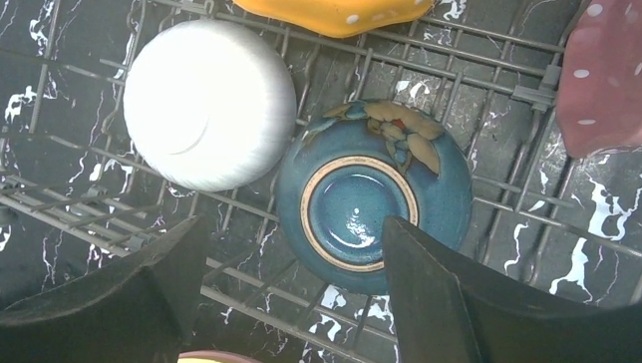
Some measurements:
| range to pixel <373, 14> | 21.4 centimeters. |
| farther from viewpoint pixel <229, 198> vs pixel <190, 282> | Pixel <229, 198>. |
| foreground pick, pixel <410, 60> vs pixel <437, 152> | Pixel <437, 152>. |
| distance camera to pixel <495, 189> | 28.1 centimeters. |
| depth at pixel <568, 10> | 26.1 centimeters. |
